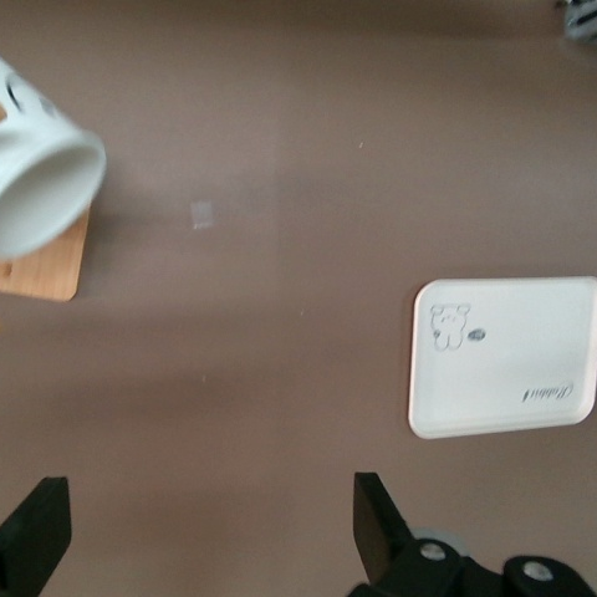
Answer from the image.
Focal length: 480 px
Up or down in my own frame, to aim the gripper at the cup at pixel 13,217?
Up

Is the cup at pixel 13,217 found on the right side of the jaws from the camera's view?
Nope

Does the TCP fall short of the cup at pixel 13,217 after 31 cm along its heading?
Nope

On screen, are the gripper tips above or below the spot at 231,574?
Above

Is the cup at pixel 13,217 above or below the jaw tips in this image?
Above

